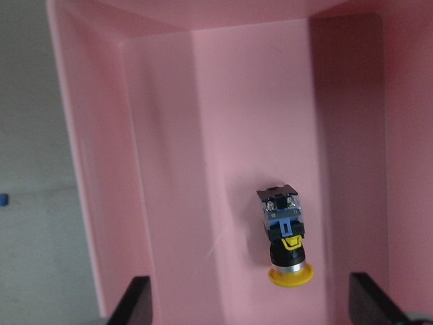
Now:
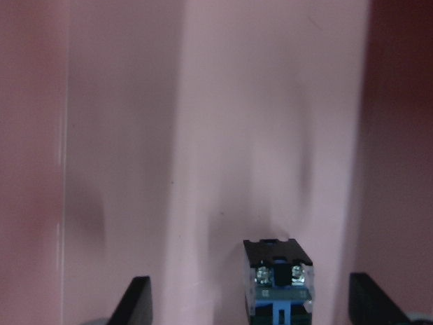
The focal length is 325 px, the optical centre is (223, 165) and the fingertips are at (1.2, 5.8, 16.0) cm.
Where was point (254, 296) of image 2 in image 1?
[267, 218]
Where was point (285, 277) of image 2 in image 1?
[283, 204]
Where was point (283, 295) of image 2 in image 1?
[284, 214]
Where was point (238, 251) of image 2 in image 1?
[255, 198]
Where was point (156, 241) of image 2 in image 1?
[202, 200]
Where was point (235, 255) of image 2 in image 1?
[253, 201]
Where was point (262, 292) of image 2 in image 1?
[271, 215]
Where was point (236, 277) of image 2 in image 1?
[256, 215]
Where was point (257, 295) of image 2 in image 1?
[268, 217]
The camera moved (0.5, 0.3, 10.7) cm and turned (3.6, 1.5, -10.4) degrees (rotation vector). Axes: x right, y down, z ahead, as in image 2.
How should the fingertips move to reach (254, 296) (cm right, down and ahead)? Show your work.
Match in image 1: (267, 218)
Lens distortion: small
Without the rotation = (267, 218) rotated by (-3.6, -1.5, 10.4) degrees = (247, 245)
Shift in y = 245 − 296 = -51 px
Pixels from centre = 245 − 165 = 80 px
Depth = (focal length × move down − pixels from centre × move ahead) / shift = (325 × 0.3 − 80 × 10.7) / (-51) = (97.5 − 856) / (-51) = -758.5 / (-51) = 14.9 cm
Right of the camera = (x − centre x) × depth / focal length = (254 − 223) × 14.9 / 325 = 1.4 cm
Down from the camera = (y − centre y) × depth / focal length = (296 − 165) × 14.9 / 325 = 6.0 cm
Offset = (right, down, depth) − fingertips = (1.4, 6.0, 14.9) − (1.2, 5.8, 16.0) = (0.2, 0.2, -1.1) cm
Between the fingers? yes
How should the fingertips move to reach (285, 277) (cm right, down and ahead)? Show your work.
Match in image 1: (283, 204)
Lens distortion: small
Without the rotation = (283, 204) rotated by (-3.6, -1.5, 10.4) degrees = (265, 234)
Shift in y = 234 − 277 = -43 px
Pixels from centre = 234 − 165 = 69 px
Depth = (focal length × move down − pixels from centre × move ahead) / shift = (325 × 0.3 − 69 × 10.7) / (-43) = (97.5 − 738.3) / (-43) = -640.8 / (-43) = 14.9 cm
Right of the camera = (x − centre x) × depth / focal length = (285 − 223) × 14.9 / 325 = 2.8 cm
Down from the camera = (y − centre y) × depth / focal length = (277 − 165) × 14.9 / 325 = 5.1 cm
Offset = (right, down, depth) − fingertips = (2.8, 5.1, 14.9) − (1.2, 5.8, 16.0) = (1.6, -0.7, -1.1) cm
Between the fingers? yes
